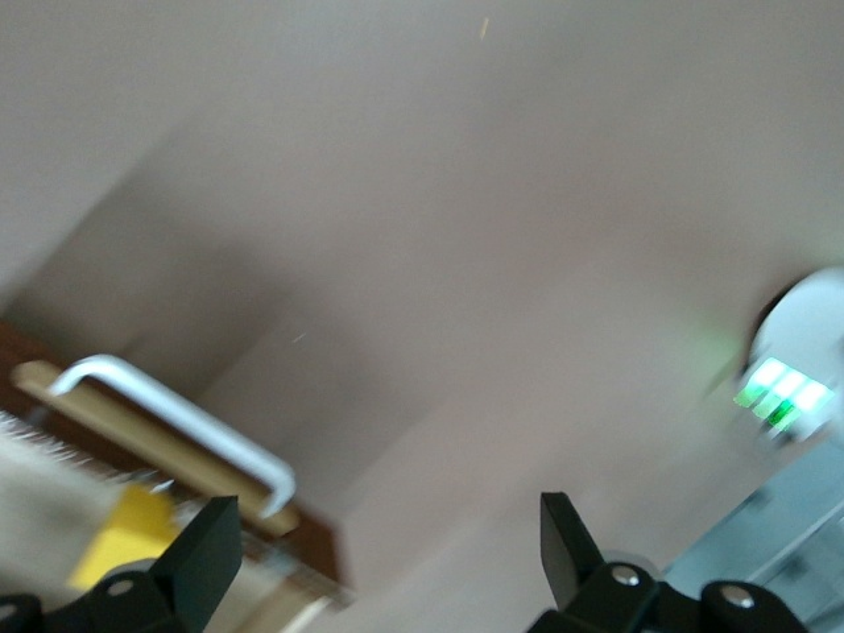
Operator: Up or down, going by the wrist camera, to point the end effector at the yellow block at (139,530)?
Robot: down
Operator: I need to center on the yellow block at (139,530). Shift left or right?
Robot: left
